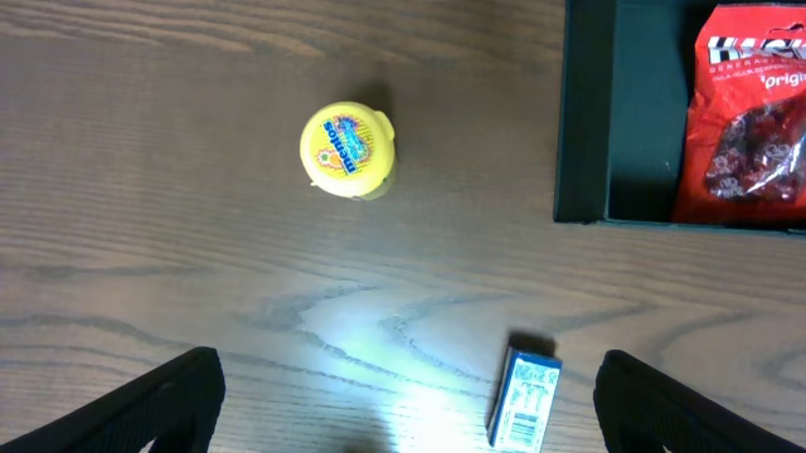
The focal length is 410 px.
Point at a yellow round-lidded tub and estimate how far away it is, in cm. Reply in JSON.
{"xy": [348, 134], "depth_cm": 23.9}
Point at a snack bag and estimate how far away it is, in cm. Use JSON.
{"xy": [743, 183], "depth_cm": 28.5}
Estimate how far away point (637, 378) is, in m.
0.077
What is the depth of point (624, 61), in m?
0.323
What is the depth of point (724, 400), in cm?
32.7
